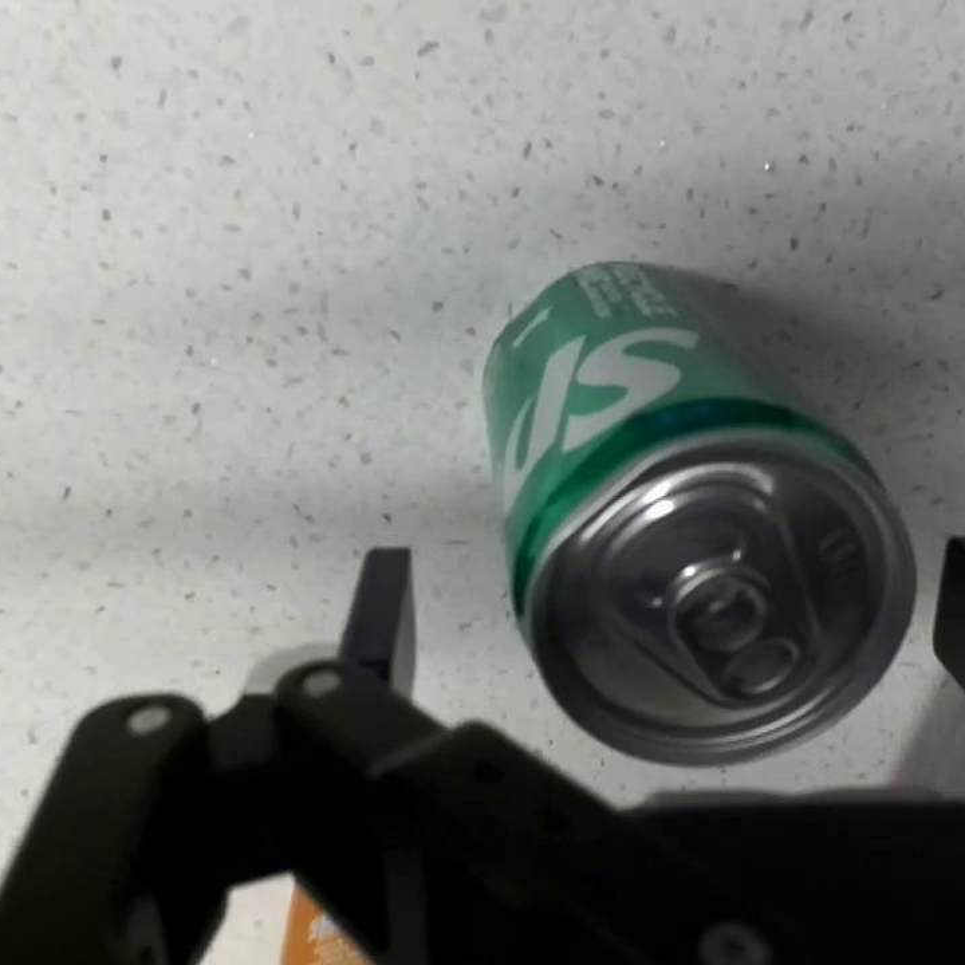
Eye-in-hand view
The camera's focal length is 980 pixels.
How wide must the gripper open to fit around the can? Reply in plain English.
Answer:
About 5.1 cm across.
